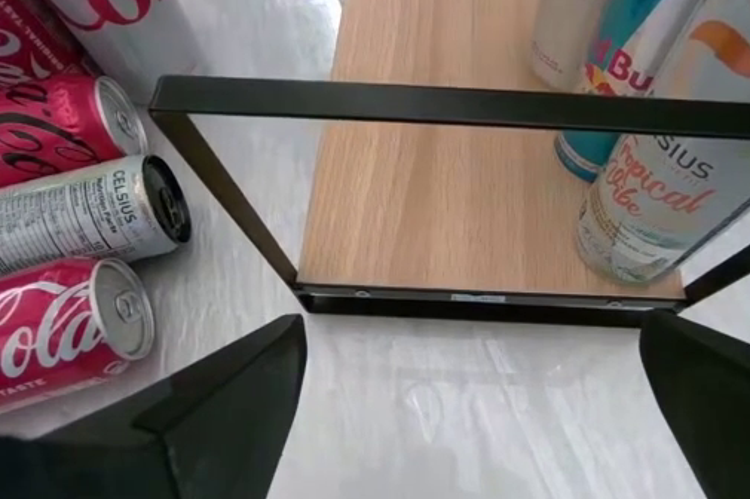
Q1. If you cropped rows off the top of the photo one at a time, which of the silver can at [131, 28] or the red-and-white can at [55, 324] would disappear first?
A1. the silver can

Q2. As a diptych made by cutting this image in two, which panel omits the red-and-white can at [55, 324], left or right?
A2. right

